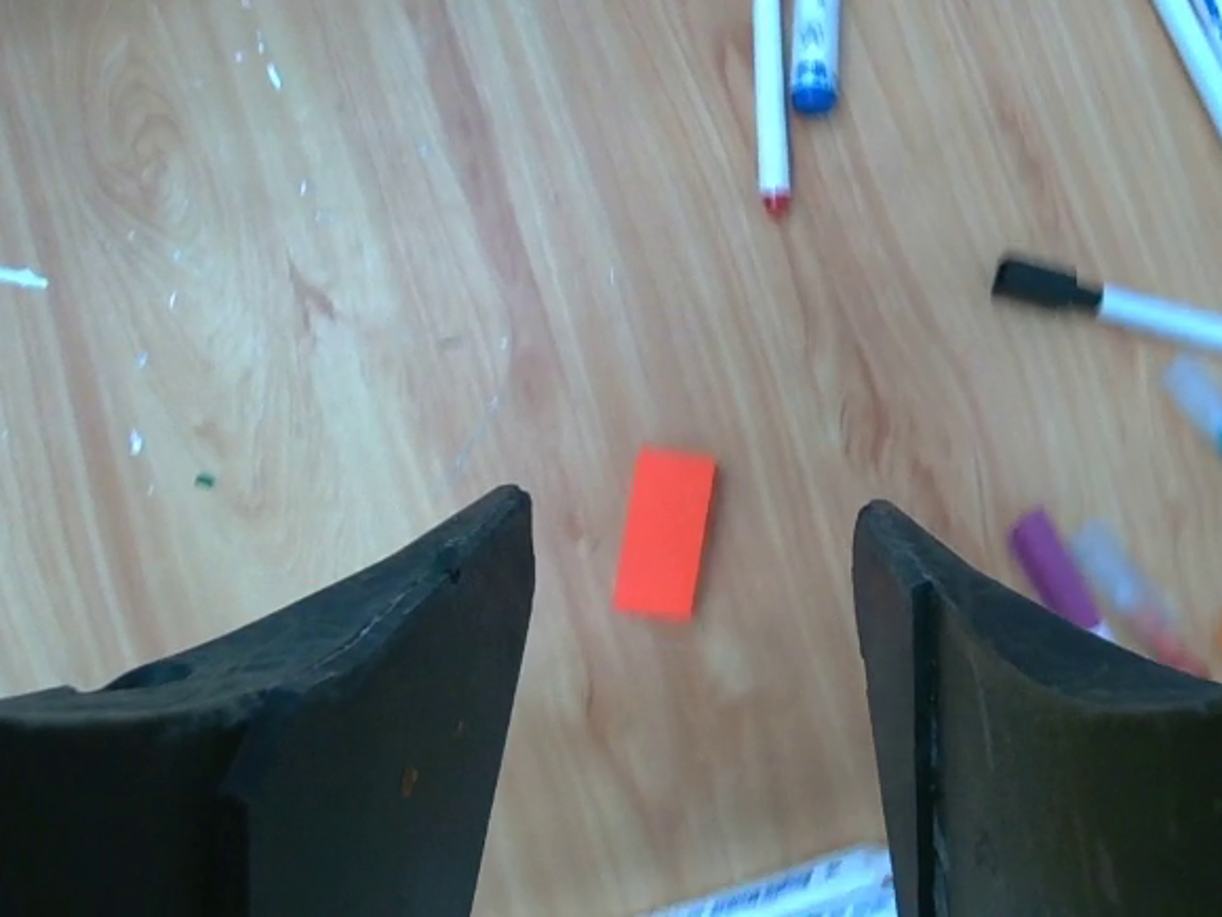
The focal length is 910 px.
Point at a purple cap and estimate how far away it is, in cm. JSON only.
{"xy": [1035, 542], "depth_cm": 28.5}
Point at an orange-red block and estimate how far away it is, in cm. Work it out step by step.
Pixel: (671, 494)
Edges: (650, 614), (678, 452)
Size in pixels = √((678 - 650)² + (614 - 452)²) = 164 px
Actual size ≈ 5.0 cm
Depth = focal length · actual size / size in pixels = 910 · 5.0 / 164 = 27.7 cm
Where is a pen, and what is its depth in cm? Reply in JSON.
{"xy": [1197, 395], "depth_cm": 29.9}
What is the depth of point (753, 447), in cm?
29.2
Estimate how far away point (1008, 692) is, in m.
0.069
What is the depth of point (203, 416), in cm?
28.5
